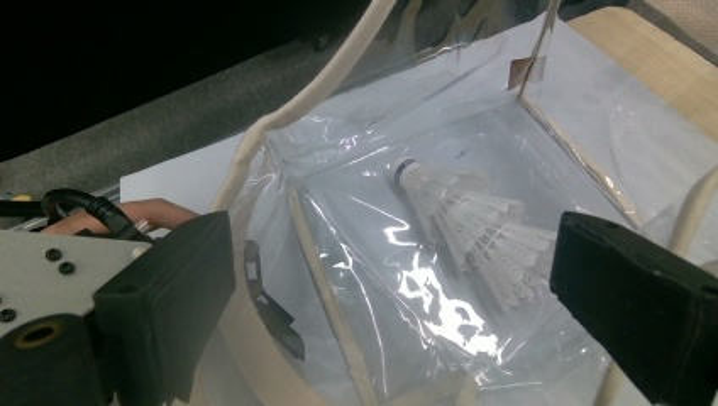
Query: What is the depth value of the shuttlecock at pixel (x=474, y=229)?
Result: About 24.5 centimetres.
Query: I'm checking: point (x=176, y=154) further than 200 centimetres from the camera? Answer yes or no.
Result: No.
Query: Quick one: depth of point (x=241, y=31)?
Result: About 127.7 centimetres.
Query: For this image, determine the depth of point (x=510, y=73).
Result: About 32.5 centimetres.
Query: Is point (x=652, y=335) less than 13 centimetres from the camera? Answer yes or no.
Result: Yes.
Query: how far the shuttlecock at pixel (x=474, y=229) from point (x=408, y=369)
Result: About 10.3 centimetres.
